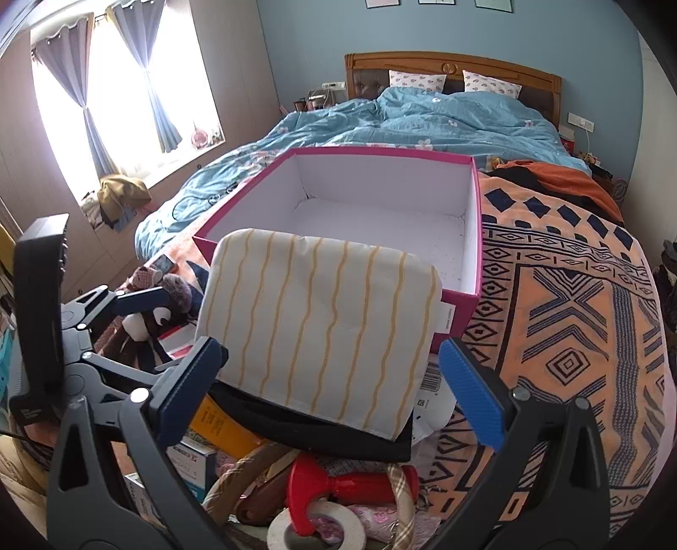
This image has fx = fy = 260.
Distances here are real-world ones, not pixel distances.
Query: Let me check the distance from pixel (414, 80) to pixel (312, 108).
Result: 1008mm
Query: Let me check the distance from pixel (497, 143) to pixel (209, 301).
Result: 1172mm
Query: Let me check the distance from pixel (342, 178) to pixel (221, 88).
Result: 2301mm
Query: Check whether the distance from the camera to pixel (342, 178) is below 160mm.
Result: no
Query: How far from the camera would you say pixel (414, 80) is?
Result: 1474mm
Query: Which of pixel (209, 301) and pixel (312, 108) is at the front, depth-wise?
Result: pixel (209, 301)
Query: What's the camera's distance to pixel (221, 88)?
Result: 1852mm
Query: How far does the camera sit from pixel (432, 221)?
Result: 369mm
